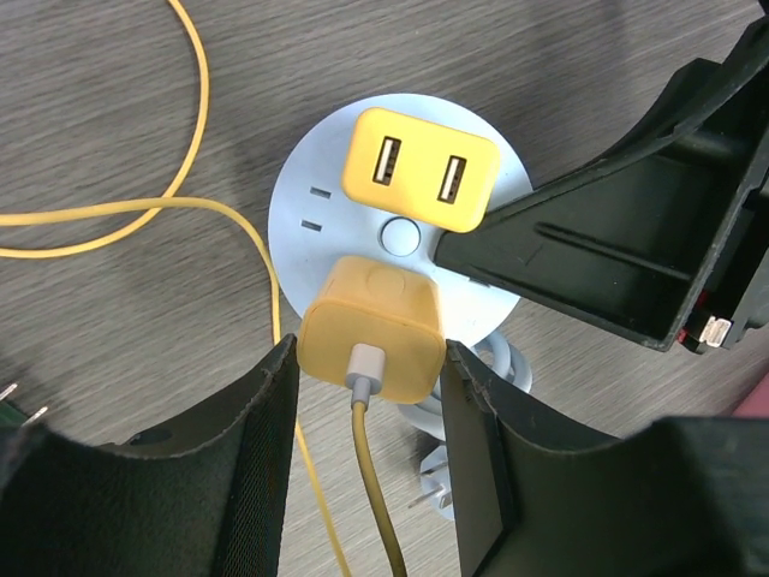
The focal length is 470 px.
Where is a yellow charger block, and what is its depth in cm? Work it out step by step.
Position in the image: (373, 303)
Opposite edges: (308, 308), (444, 349)
Span in pixels = sqrt((444 - 308)^2 + (349 - 308)^2) = 142 px
True span ≈ 4.0 cm
Distance from the camera = focal length * true span / span in pixels = 470 * 4.0 / 142 = 13.2 cm
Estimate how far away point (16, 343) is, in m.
0.178
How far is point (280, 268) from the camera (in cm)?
17.6
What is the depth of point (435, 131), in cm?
12.1
